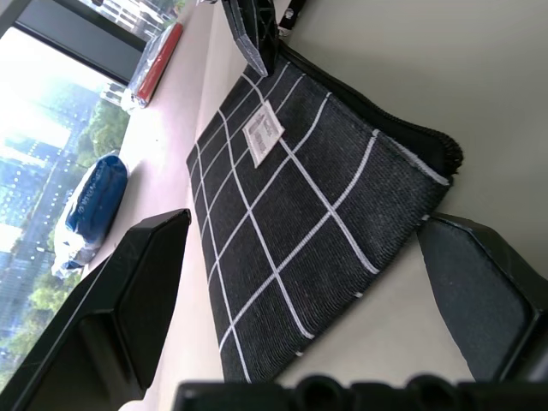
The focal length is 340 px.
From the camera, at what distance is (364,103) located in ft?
0.424

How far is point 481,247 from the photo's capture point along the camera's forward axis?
0.234ft

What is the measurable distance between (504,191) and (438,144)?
21 mm

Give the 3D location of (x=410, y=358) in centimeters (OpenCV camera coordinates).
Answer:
(3.9, 4.3, 9.6)

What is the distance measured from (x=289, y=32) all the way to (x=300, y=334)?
209 millimetres

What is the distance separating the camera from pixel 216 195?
0.707 feet

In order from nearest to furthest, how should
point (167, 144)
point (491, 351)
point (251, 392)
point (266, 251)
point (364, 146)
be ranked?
point (251, 392) < point (491, 351) < point (364, 146) < point (266, 251) < point (167, 144)

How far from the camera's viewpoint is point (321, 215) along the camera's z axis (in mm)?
132

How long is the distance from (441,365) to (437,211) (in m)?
0.042

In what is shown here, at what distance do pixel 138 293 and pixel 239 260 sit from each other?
10.3 centimetres

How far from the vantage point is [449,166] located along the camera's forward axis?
0.096m

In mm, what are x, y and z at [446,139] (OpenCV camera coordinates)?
(50, -19, 96)

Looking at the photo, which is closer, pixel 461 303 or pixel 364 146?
pixel 461 303

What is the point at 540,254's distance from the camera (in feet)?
0.265

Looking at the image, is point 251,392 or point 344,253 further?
point 344,253

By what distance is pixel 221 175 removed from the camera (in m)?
0.221

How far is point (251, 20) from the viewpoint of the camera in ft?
0.649

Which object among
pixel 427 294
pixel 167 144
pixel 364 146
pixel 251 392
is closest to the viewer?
pixel 251 392

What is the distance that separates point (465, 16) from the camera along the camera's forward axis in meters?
0.122

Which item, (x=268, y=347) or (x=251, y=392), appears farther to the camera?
(x=268, y=347)

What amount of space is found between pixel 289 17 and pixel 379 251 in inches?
7.76

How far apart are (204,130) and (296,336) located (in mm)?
206

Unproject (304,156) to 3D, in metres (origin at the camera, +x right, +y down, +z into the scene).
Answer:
(0.014, -0.023, 0.153)
